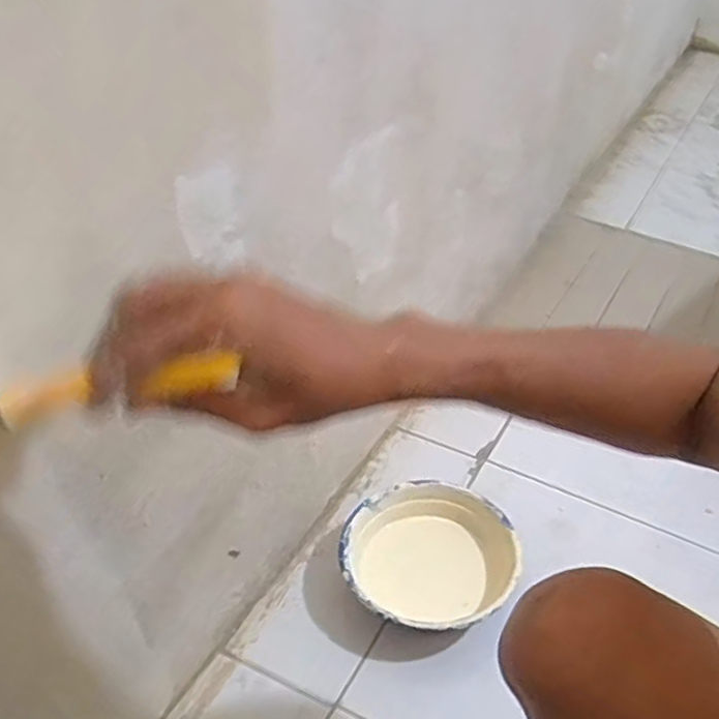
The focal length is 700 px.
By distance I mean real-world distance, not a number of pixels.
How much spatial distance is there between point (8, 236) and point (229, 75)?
0.667 feet

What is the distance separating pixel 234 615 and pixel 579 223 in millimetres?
1116

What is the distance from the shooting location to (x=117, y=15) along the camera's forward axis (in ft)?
1.50

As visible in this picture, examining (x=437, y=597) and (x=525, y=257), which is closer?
(x=437, y=597)

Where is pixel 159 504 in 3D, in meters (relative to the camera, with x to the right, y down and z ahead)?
(-0.160, 0.119, 0.585)

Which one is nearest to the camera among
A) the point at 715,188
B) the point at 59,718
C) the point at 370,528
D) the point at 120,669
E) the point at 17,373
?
the point at 17,373

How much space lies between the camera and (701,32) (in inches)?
94.53

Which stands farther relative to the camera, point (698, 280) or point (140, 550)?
point (698, 280)

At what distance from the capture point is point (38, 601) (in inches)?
19.70

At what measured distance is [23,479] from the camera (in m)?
0.45

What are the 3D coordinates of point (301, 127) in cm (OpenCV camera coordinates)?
(-4.5, -18.8, 60.5)

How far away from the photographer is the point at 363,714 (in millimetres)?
695

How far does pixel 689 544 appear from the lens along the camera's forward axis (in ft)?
2.80

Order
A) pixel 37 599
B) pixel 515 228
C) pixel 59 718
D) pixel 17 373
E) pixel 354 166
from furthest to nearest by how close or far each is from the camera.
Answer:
pixel 515 228 > pixel 354 166 > pixel 59 718 > pixel 37 599 > pixel 17 373

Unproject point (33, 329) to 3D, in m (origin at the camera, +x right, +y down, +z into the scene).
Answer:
(-0.179, -0.015, 0.417)

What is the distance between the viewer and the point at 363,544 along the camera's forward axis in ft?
2.60

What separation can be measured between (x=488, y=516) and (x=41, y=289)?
573 millimetres

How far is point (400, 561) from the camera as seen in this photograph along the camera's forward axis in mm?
790

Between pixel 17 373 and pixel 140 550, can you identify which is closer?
pixel 17 373

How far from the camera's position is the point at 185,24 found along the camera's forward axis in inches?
19.48

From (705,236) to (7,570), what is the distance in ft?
5.00

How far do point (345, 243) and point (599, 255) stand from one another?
89.6cm

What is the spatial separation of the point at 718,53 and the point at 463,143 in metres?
2.11
